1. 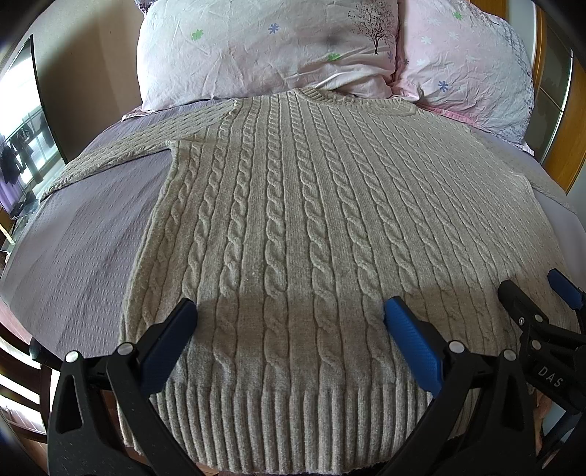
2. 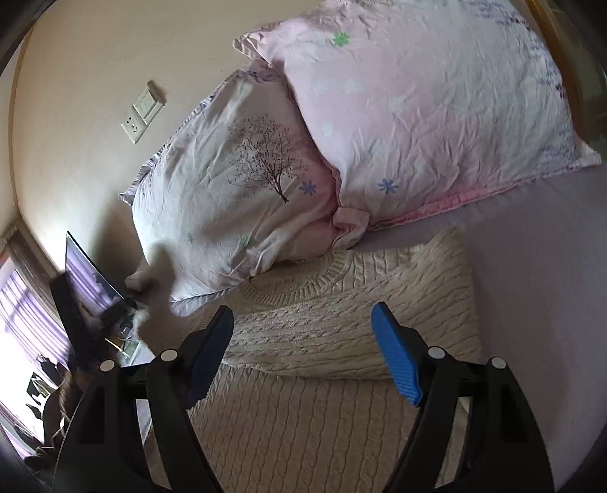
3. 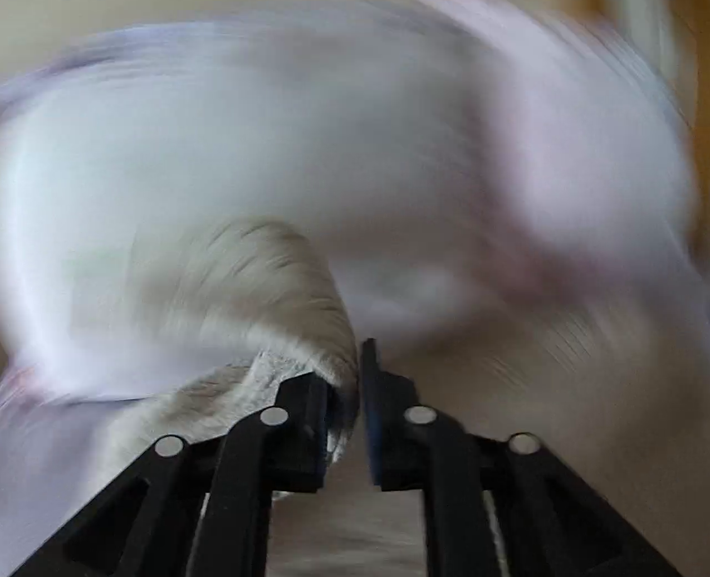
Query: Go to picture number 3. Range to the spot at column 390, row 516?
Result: Depth: 0.166 m.
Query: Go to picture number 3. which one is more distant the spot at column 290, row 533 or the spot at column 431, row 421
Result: The spot at column 290, row 533 is farther.
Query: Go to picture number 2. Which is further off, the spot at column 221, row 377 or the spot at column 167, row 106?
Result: The spot at column 167, row 106 is further.
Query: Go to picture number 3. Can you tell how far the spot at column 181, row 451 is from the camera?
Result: Maybe 0.069 m.
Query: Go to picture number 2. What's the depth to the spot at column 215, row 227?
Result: About 0.373 m from the camera.
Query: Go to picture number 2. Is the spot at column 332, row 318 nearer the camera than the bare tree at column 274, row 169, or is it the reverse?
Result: The spot at column 332, row 318 is closer to the camera.
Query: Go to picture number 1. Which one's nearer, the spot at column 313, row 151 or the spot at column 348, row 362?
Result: The spot at column 348, row 362 is nearer the lens.
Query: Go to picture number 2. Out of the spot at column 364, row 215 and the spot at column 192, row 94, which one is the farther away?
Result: I think the spot at column 192, row 94.
